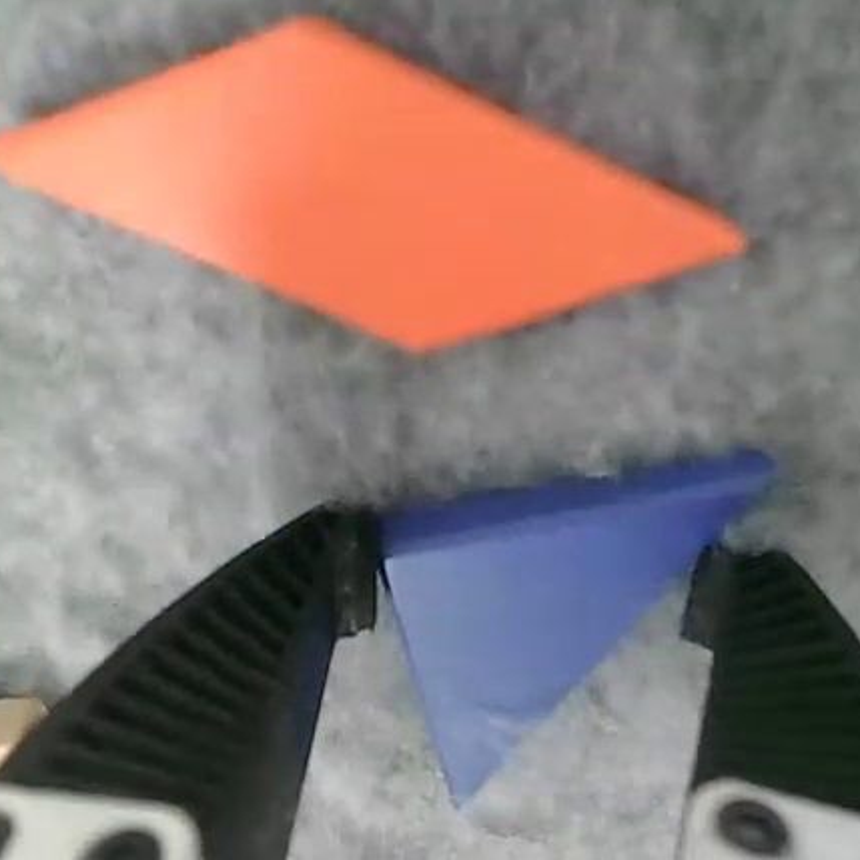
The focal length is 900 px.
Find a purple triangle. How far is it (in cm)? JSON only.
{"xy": [556, 600], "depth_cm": 11.3}
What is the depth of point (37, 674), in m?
0.130
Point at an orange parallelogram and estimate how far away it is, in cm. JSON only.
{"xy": [363, 199], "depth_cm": 9.0}
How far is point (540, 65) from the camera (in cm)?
9.1
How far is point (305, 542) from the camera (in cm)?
11.0
